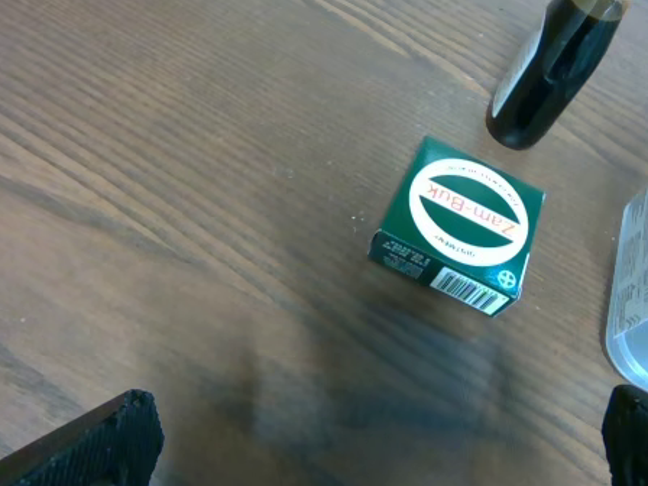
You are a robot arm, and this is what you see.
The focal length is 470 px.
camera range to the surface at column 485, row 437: 18 cm
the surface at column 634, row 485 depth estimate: 8 cm
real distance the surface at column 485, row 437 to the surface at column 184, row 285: 14 cm
